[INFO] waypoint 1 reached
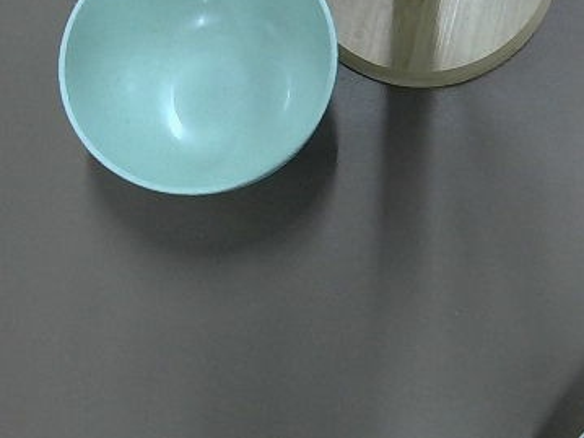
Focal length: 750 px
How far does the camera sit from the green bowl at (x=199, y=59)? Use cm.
About 41.4 centimeters.

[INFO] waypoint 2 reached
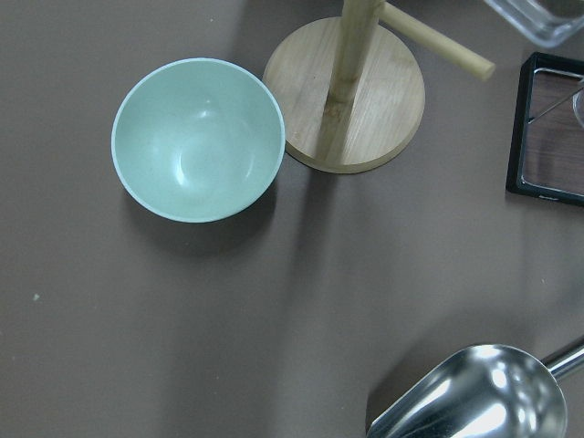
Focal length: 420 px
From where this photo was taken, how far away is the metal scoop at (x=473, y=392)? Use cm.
It's 32.3 centimeters away.

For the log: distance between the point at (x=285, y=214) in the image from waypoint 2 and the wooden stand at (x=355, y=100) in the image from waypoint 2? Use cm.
~12.3 centimeters

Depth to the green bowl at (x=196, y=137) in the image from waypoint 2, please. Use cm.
Estimated at 37.7 centimeters.

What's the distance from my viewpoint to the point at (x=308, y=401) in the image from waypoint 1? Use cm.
38.9 centimeters or so.

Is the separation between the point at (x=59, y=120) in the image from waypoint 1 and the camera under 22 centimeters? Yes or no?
no

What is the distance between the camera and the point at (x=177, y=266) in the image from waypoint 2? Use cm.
It's about 36.7 centimeters away.

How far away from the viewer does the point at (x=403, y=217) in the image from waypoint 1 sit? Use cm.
Estimated at 39.7 centimeters.

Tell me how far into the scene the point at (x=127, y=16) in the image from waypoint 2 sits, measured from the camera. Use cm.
Estimated at 41.0 centimeters.

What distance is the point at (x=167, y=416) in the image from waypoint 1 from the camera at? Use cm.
39.8 centimeters or so.

